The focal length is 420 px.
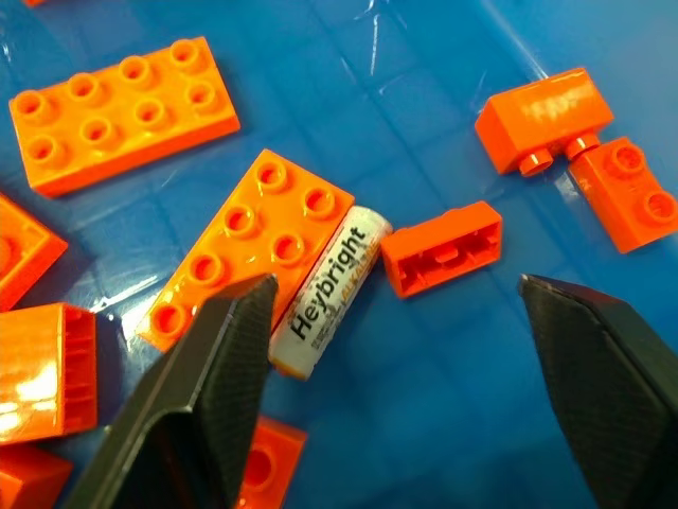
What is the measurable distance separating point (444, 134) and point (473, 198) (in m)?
0.024

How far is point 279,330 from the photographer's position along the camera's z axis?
4.17 inches

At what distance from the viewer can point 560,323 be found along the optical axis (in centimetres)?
8.2

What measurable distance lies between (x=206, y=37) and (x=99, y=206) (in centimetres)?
7.0

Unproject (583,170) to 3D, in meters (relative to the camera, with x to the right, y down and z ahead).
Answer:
(0.075, -0.025, 0.124)

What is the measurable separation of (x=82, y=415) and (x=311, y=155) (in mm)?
95

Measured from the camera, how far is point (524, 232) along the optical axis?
0.411 ft

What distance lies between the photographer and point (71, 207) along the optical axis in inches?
4.90

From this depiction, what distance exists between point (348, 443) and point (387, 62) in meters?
0.122

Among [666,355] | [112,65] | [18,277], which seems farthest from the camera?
[112,65]

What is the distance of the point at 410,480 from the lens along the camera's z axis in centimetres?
10.4

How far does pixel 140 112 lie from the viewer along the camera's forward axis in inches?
4.88

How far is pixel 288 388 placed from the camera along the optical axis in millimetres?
110

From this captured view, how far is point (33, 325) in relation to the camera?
0.099m

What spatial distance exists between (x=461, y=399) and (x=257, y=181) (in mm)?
80

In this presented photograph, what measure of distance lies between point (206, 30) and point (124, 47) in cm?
2.9

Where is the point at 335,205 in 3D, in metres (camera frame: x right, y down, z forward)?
(0.001, -0.014, 0.117)

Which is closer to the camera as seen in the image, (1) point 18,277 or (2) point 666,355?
(2) point 666,355

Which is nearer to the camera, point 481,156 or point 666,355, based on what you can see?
point 666,355

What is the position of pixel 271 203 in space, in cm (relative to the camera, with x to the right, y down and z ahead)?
(-1.7, -1.4, 11.6)

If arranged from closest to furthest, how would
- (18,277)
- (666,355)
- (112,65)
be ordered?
(666,355)
(18,277)
(112,65)

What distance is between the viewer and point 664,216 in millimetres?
115
